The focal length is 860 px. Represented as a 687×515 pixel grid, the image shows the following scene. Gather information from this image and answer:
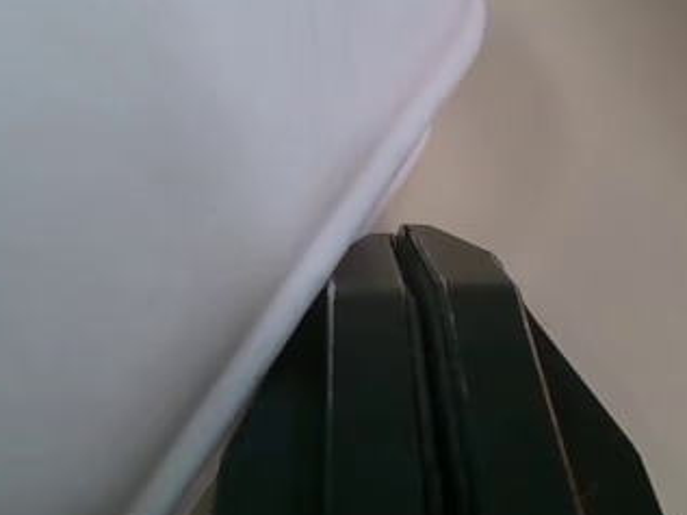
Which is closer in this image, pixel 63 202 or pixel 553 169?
pixel 63 202

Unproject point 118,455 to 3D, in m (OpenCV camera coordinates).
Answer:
(-0.018, 0.016, 0.070)

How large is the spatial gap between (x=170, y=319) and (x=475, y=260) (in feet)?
0.087

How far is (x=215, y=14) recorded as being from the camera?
0.293 ft

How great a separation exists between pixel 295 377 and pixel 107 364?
17 mm

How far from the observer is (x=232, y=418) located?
0.070 meters

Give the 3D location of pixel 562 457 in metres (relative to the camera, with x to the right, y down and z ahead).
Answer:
(0.015, 0.014, 0.060)

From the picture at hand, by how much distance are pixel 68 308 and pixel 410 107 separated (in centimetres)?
3.9

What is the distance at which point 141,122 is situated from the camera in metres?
0.083

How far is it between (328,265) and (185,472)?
0.021 meters

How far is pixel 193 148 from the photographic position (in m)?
0.083

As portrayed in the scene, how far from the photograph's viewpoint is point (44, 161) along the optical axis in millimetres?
80

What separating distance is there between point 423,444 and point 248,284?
23mm

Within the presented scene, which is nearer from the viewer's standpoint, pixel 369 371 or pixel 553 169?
pixel 369 371

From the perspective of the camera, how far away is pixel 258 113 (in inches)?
3.35

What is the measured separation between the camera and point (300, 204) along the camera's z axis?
0.266 feet

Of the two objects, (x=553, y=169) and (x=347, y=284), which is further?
(x=553, y=169)

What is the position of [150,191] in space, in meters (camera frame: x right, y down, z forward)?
(-0.018, -0.006, 0.080)

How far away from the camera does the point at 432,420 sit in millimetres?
63

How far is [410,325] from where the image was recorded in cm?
6.9
